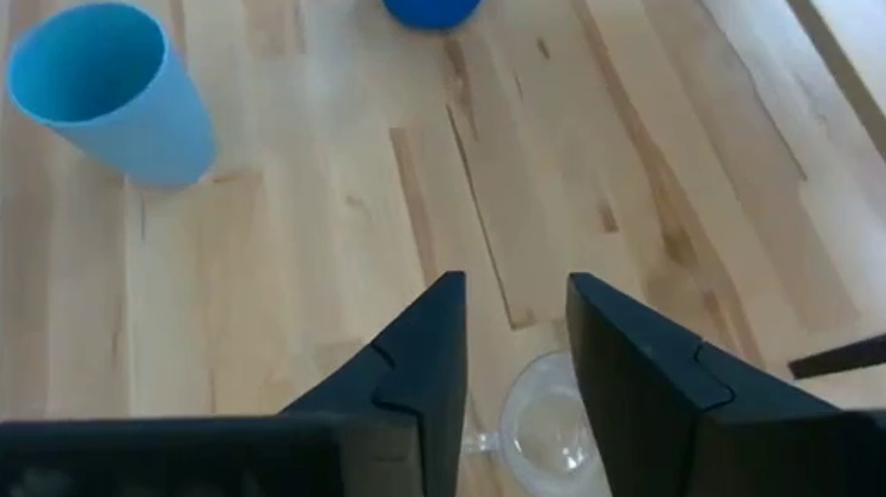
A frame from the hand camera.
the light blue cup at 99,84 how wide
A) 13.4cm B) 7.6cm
B)
